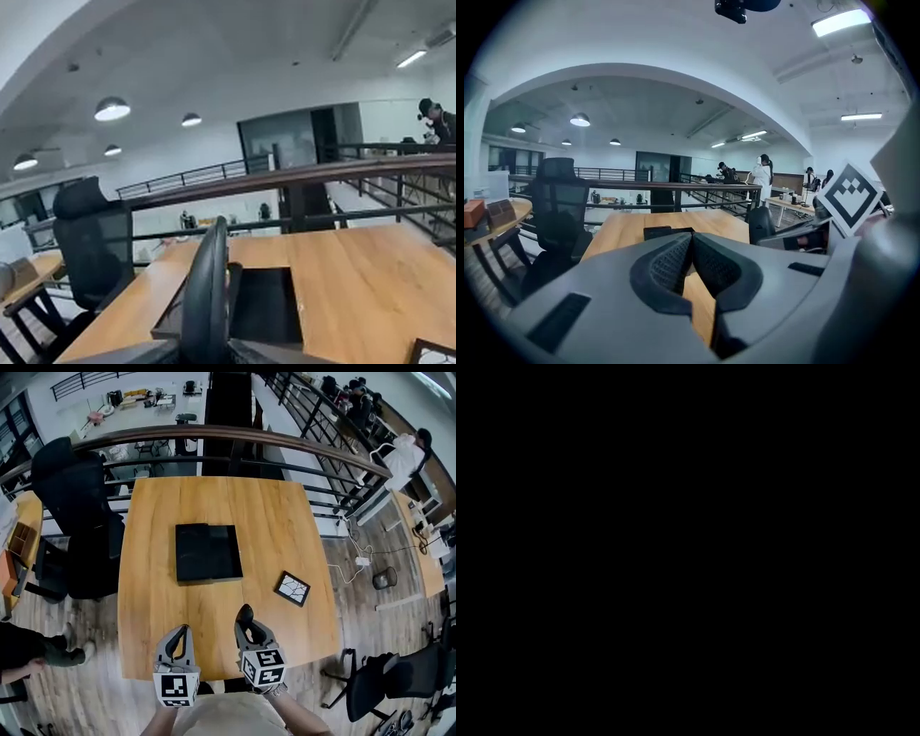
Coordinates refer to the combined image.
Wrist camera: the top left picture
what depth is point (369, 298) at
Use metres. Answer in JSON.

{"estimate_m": 0.400}

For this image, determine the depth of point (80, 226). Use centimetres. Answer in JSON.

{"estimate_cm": 95.8}

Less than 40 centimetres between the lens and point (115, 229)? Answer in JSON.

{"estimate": false}

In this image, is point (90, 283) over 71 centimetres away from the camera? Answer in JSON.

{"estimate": true}

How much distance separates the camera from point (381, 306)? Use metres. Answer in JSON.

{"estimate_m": 0.369}

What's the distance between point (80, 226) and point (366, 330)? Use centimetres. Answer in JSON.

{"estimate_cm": 122.8}

